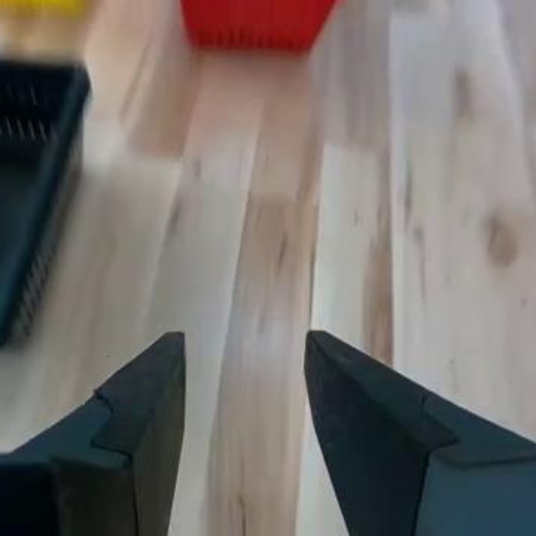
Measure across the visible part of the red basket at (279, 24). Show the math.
Actual span ≈ 9.5 cm
Opposite edges: (185, 25), (323, 25)
Apparent span = 323 - 185 = 138 px
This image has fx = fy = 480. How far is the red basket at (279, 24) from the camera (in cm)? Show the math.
Distance from the camera = focal length * actual span / apparent span = 480 * 9.5 / 138 = 33.0 cm
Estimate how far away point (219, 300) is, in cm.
26.4
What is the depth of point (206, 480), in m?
0.22
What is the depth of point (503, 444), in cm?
6.1
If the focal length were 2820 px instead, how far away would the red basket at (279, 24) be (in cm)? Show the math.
Distance from the camera = focal length * actual span / apparent span = 2820 * 9.5 / 138 = 194.1 cm
